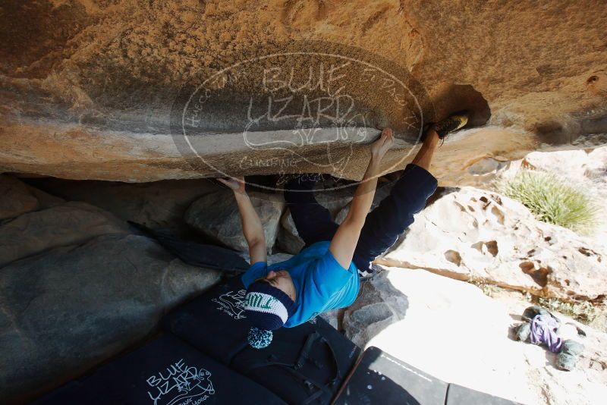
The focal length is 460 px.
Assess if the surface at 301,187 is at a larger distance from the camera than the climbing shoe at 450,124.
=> yes
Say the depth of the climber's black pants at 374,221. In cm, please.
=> Close to 236 cm.
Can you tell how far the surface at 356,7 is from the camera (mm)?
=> Estimated at 1644 mm.
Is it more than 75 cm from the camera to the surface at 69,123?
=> yes
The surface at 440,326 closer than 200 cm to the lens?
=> no
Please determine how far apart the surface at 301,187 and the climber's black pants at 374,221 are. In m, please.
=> Estimated: 0.54 m.
